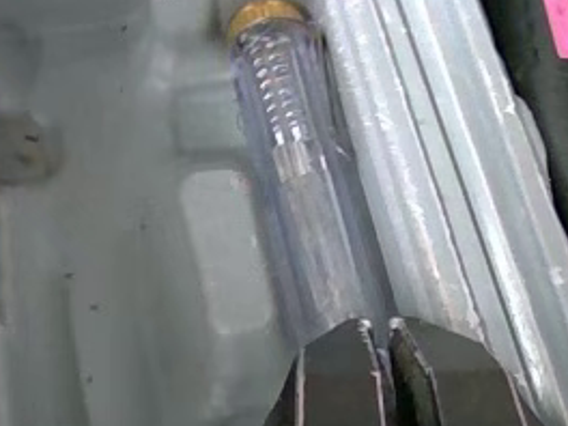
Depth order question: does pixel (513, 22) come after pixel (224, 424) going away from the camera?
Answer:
Yes
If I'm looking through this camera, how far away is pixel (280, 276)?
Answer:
Pixel (280, 276) has a depth from the camera of 109 mm.
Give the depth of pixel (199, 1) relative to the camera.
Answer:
Along the camera's viewing axis, pixel (199, 1) is 124 mm out.
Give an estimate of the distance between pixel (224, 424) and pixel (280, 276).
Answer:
Pixel (224, 424) and pixel (280, 276) sit about 20 mm from each other.
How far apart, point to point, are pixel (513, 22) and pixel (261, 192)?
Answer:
Going straight from pixel (513, 22) to pixel (261, 192) covers 45 mm.
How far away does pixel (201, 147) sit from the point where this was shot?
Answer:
Pixel (201, 147) has a depth from the camera of 119 mm.
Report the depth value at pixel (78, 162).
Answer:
Looking through the camera, pixel (78, 162) is about 119 mm away.
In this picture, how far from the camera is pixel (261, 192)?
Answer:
Pixel (261, 192) sits 115 mm from the camera.
